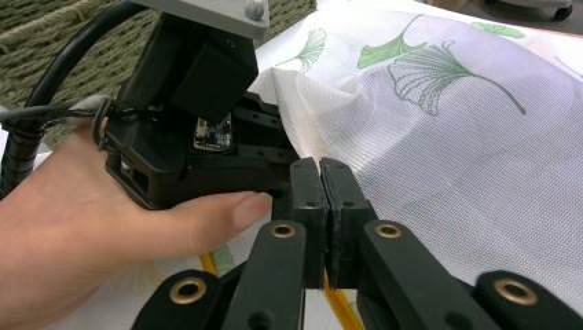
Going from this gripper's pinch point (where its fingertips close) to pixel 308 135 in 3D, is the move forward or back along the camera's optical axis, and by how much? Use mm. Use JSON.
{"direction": "forward", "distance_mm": 45}

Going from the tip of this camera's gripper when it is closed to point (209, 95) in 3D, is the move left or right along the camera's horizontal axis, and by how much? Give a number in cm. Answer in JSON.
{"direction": "left", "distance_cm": 3.2}

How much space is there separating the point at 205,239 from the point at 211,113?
0.040 meters

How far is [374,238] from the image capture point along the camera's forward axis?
0.271 ft

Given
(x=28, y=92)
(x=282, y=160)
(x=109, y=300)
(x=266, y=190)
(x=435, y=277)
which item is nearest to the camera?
(x=435, y=277)

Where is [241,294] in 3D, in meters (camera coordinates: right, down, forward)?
(-0.011, 0.028, 0.064)

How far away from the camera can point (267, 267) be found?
7.1 centimetres

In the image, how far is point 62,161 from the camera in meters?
0.114

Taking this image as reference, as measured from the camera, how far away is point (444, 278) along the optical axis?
0.068 metres

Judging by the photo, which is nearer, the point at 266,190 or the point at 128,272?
the point at 266,190

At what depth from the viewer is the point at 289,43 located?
380 mm

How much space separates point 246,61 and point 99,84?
248 mm

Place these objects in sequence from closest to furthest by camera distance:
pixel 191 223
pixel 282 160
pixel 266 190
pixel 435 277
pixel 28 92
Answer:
1. pixel 435 277
2. pixel 191 223
3. pixel 266 190
4. pixel 282 160
5. pixel 28 92

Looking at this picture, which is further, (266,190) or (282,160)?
(282,160)

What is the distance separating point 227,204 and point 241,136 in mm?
54

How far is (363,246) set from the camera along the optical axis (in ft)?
0.287

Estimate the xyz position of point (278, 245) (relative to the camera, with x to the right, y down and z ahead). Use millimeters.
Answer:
(-3, 21, 79)

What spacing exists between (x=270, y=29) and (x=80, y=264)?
358 mm

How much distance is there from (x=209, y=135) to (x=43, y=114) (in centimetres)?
7.7

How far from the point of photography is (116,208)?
3.81 inches

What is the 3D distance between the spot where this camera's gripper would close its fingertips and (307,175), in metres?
0.006

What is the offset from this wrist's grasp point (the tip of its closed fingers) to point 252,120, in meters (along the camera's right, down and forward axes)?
(-0.028, -0.028, 0.034)

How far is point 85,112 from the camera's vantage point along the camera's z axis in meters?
0.098

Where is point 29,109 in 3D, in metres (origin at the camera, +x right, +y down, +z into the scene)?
(-0.105, -0.022, 0.120)

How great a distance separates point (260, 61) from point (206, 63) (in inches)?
11.77

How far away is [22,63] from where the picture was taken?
227 millimetres

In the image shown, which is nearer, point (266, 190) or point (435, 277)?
point (435, 277)
